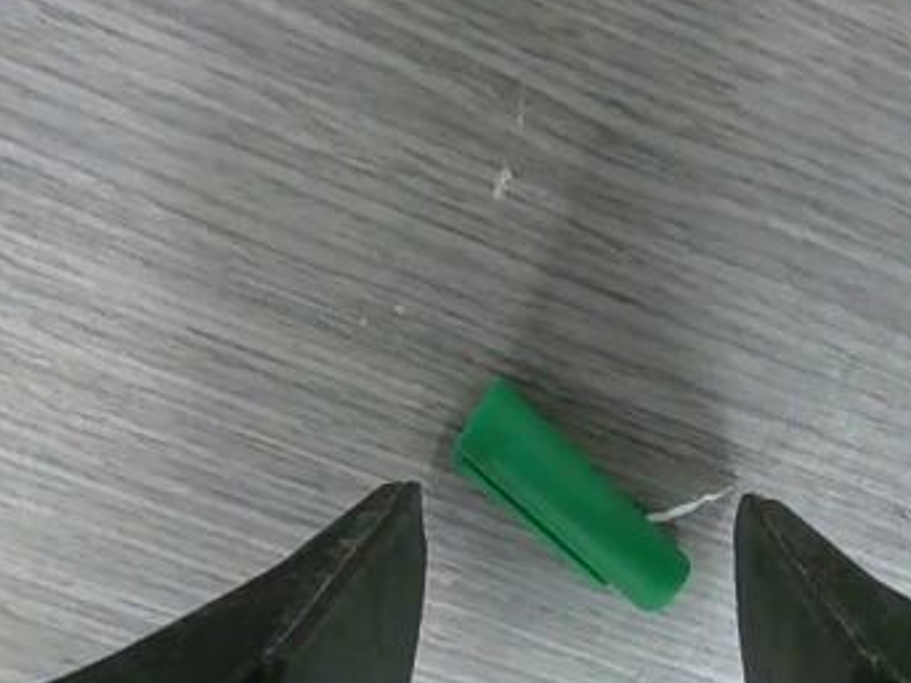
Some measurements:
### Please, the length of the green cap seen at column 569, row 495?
Somewhere around 0.041 m.

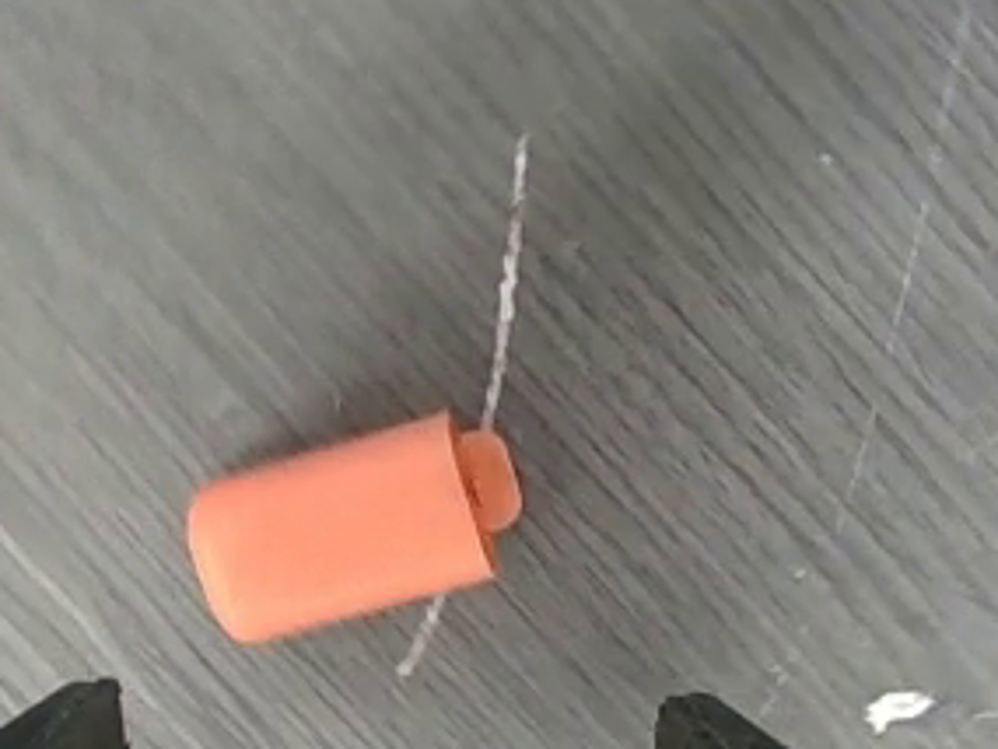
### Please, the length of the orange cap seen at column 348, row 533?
Somewhere around 0.048 m.

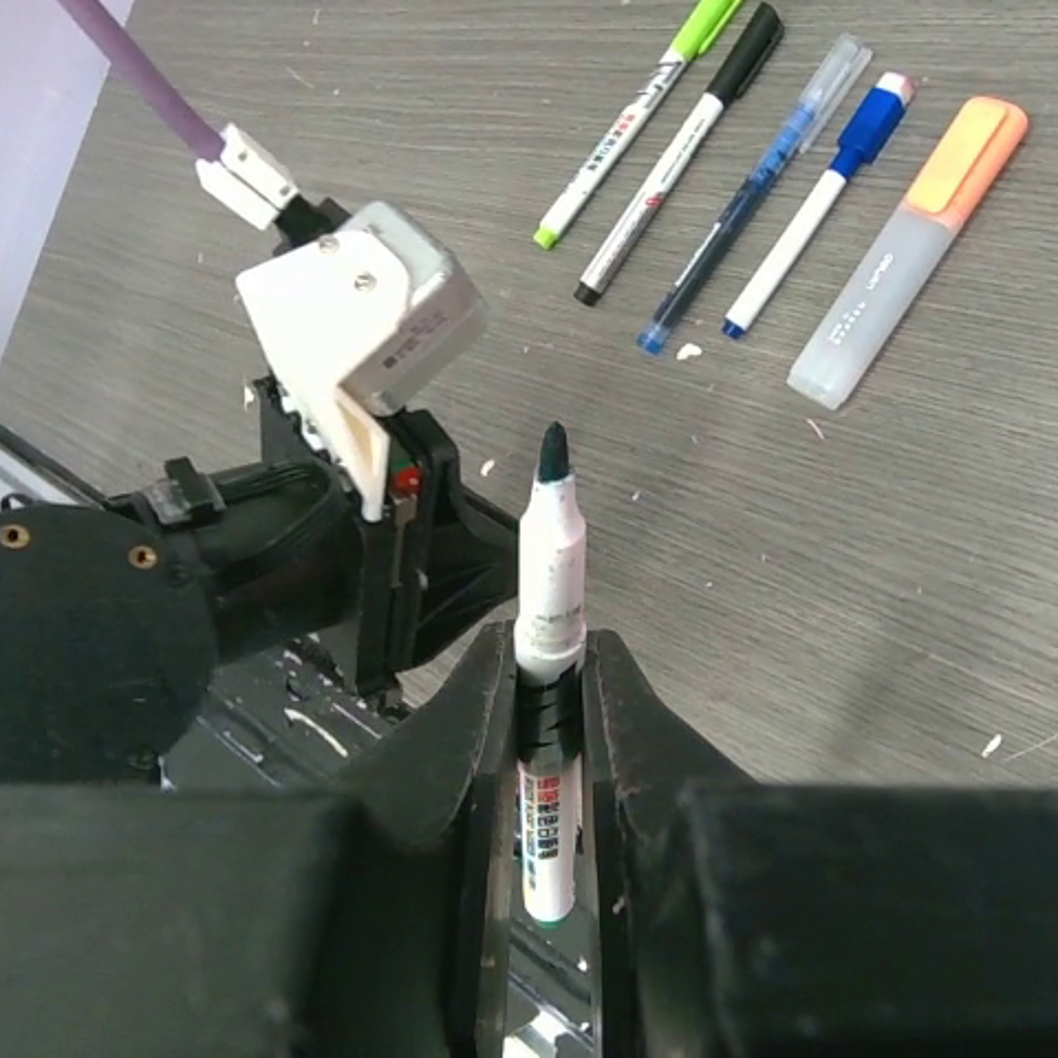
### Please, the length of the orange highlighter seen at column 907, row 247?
Somewhere around 0.116 m.

